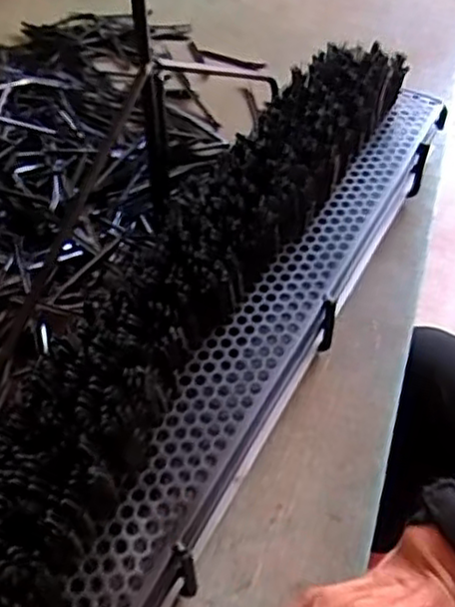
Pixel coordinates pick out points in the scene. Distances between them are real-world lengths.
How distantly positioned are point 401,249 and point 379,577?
356 mm

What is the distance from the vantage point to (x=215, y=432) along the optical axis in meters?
0.464

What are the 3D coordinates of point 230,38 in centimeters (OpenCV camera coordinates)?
(0.5, -34.6, 89.1)

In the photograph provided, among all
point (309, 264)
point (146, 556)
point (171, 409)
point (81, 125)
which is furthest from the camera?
point (81, 125)

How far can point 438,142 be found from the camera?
29.37 inches

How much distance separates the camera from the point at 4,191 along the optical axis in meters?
0.642

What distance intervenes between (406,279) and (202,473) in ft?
0.962

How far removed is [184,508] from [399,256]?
0.336 metres

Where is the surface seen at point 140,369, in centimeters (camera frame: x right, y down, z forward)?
(-5.4, 4.0, 43.4)

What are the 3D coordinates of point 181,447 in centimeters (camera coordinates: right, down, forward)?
(-3.0, 9.0, 45.4)

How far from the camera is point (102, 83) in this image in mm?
811

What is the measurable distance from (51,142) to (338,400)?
38.5 centimetres

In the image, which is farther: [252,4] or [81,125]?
[252,4]

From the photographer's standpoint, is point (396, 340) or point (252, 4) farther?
point (252, 4)

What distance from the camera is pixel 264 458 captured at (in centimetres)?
52.3

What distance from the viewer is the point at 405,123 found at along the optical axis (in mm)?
670

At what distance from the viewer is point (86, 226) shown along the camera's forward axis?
644mm

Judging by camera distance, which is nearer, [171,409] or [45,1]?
[171,409]

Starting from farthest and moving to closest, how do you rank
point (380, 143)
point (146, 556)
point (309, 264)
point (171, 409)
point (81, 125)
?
point (81, 125) → point (380, 143) → point (309, 264) → point (171, 409) → point (146, 556)

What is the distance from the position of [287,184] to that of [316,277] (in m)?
0.075

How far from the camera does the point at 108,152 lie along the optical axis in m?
0.713

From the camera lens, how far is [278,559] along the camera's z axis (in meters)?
0.481

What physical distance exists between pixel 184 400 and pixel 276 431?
9.5 centimetres
